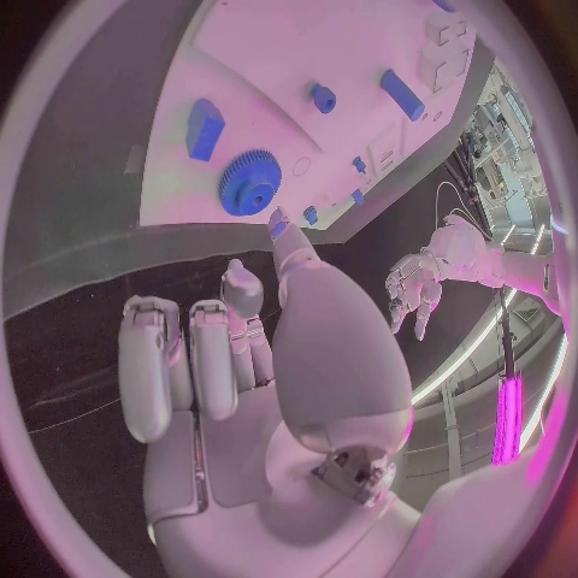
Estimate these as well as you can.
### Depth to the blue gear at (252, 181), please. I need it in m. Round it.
Depth: 0.12 m.

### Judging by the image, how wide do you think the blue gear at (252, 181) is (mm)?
My estimate is 58 mm.

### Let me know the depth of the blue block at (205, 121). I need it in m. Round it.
Approximately 0.06 m.

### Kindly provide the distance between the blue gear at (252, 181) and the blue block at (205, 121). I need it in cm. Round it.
It comes to 7 cm.

